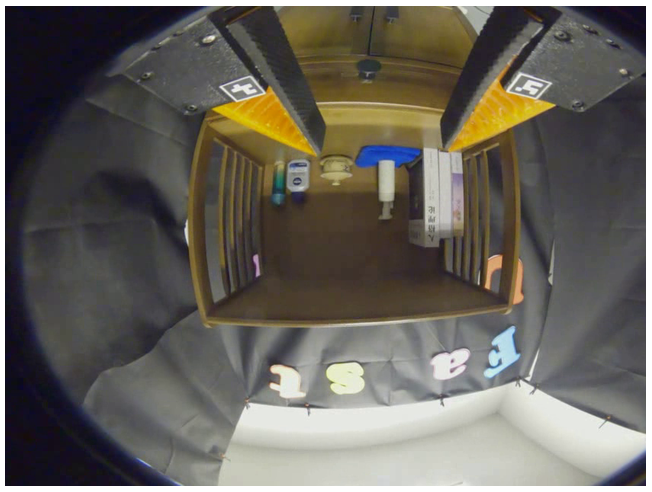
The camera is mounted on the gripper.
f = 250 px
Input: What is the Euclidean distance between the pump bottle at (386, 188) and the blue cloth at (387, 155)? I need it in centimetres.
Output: 11.9
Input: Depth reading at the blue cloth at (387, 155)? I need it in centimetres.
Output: 52.6
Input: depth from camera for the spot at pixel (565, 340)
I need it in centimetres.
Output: 67.7
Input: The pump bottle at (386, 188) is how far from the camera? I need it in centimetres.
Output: 62.0
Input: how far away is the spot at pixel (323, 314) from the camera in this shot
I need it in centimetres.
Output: 39.8
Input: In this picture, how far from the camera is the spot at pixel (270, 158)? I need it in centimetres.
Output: 61.3
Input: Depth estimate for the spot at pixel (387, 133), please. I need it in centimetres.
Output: 43.3
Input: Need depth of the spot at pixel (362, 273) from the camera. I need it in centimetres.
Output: 70.2
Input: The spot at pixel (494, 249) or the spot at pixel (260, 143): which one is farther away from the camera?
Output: spot at pixel (494, 249)
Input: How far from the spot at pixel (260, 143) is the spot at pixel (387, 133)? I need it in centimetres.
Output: 27.3
